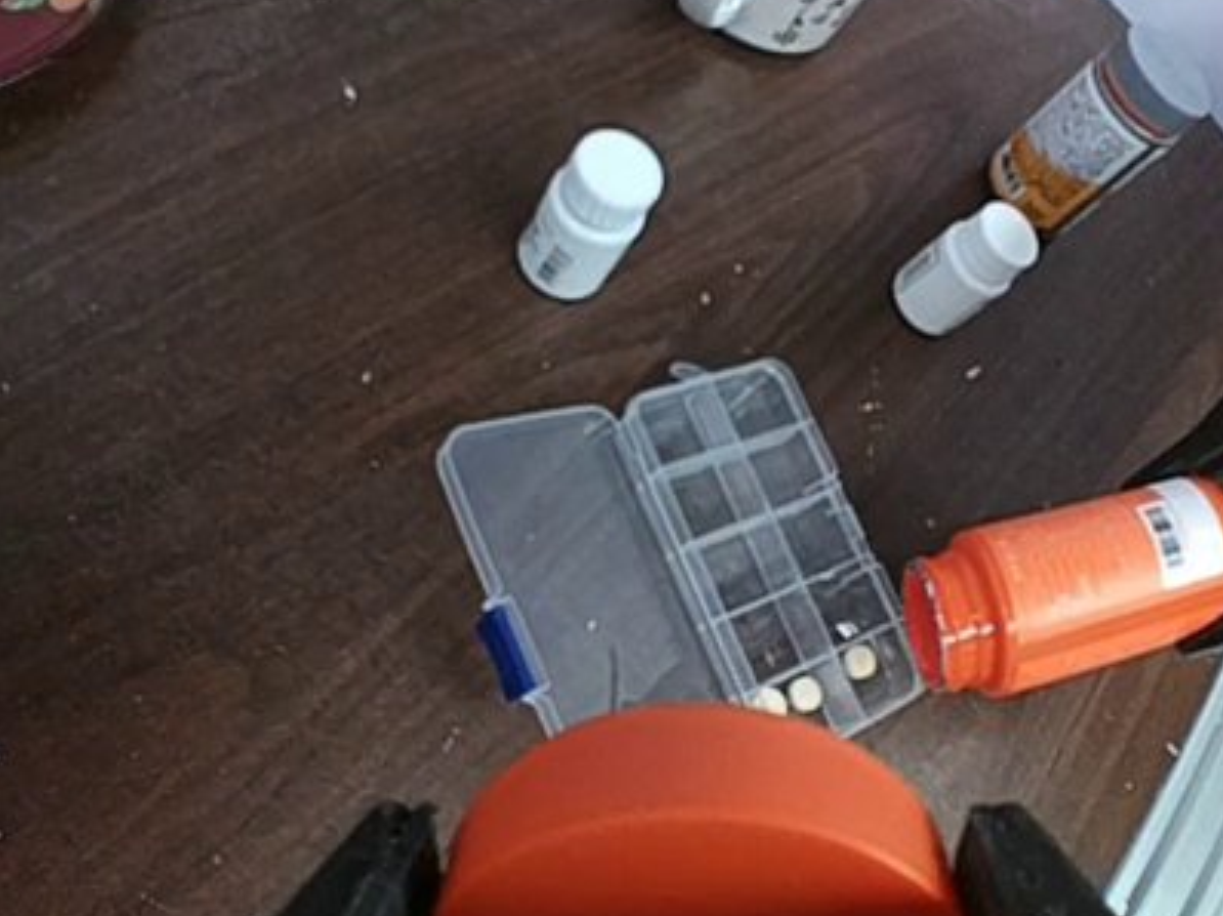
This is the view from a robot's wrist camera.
- Which way, left or right, should you tell someone standing in front of the camera and facing it to turn so the orange bottle at pixel (1043, 597) is straight ahead?
(A) right (B) left
- (B) left
- If image x increased to the left instead, would the x of the small white bottle at pixel (600, 198) minus the x of the orange bottle at pixel (1043, 597) be negative or positive?
(A) positive (B) negative
- (A) positive
